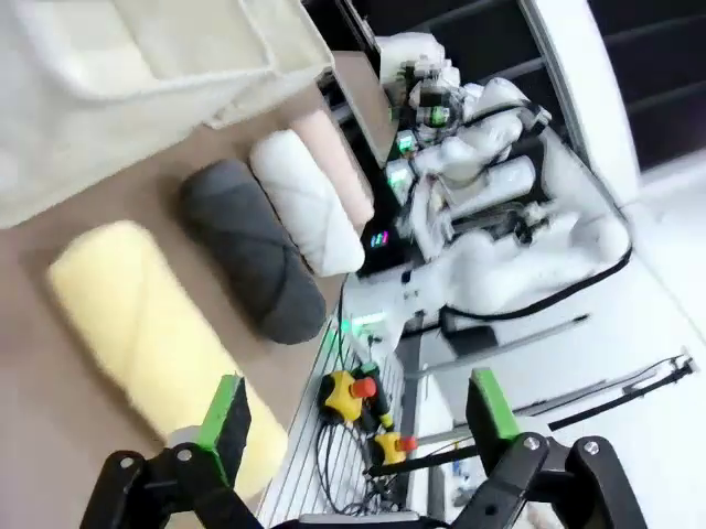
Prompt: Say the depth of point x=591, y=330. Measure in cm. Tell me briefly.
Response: The distance from the camera to point x=591, y=330 is 256.6 cm.

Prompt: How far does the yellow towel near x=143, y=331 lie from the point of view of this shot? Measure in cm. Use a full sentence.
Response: The yellow towel near x=143, y=331 has a depth from the camera of 22.0 cm.

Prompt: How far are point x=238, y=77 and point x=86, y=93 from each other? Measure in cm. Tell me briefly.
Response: As the crow flies, point x=238, y=77 to point x=86, y=93 is 16.7 cm.

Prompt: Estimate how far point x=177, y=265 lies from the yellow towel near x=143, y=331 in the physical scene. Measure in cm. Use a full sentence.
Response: From the yellow towel near x=143, y=331 to point x=177, y=265 it is 13.8 cm.

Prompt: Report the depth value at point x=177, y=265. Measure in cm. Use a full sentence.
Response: The distance between the camera and point x=177, y=265 comes out to 34.7 cm.

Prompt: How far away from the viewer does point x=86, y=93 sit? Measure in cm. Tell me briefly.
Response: The depth of point x=86, y=93 is 14.3 cm.

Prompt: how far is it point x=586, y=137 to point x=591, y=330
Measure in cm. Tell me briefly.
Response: Between point x=586, y=137 and point x=591, y=330, the distance is 207.9 cm.

